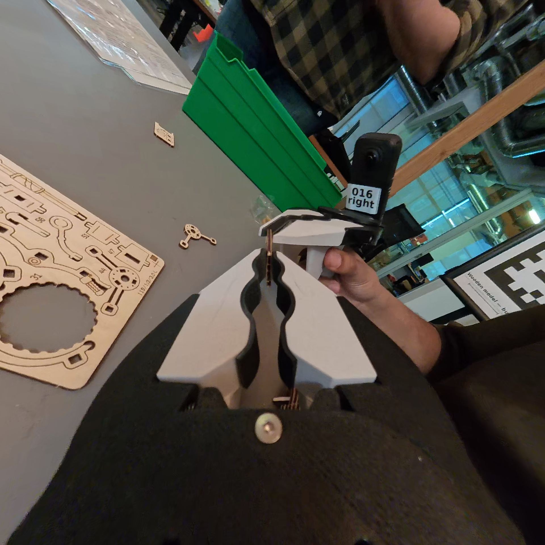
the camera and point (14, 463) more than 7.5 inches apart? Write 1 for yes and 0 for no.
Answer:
0
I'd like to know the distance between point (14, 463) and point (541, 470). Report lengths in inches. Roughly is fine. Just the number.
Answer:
12
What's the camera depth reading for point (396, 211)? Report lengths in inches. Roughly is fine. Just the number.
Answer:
91
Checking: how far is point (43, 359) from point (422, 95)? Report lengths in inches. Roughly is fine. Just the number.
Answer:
253
